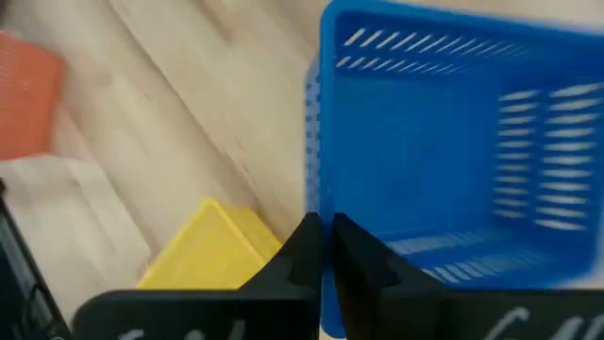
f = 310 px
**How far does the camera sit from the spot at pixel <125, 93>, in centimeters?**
33.5 centimeters

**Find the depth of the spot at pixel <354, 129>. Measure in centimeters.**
17.0 centimeters

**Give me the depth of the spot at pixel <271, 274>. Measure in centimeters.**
6.4 centimeters

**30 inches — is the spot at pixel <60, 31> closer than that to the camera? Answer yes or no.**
Yes

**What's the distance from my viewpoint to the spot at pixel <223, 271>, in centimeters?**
28.6 centimeters

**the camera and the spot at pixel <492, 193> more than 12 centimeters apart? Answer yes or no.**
Yes

